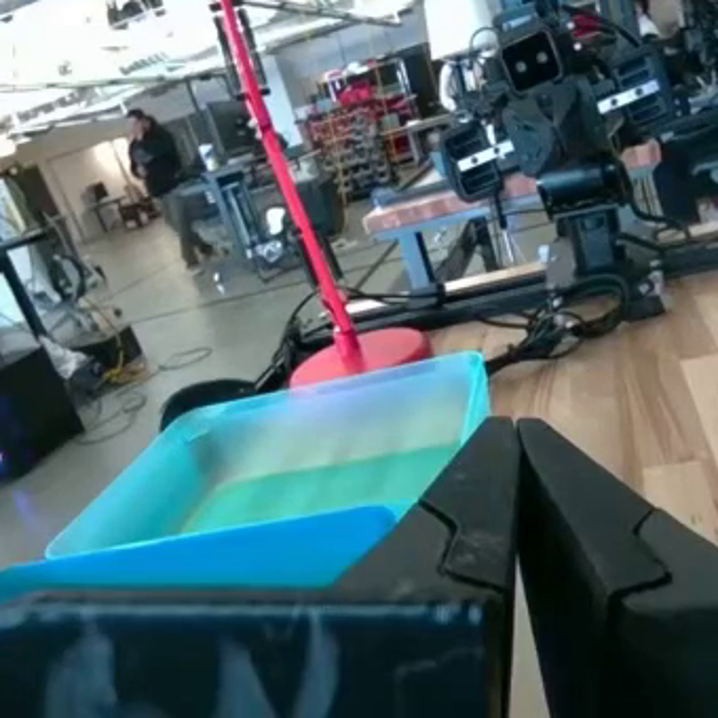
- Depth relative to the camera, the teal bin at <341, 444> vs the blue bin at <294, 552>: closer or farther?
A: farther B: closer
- A
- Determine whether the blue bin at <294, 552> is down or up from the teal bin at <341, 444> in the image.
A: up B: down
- B
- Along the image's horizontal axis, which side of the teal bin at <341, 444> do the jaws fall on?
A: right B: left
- A
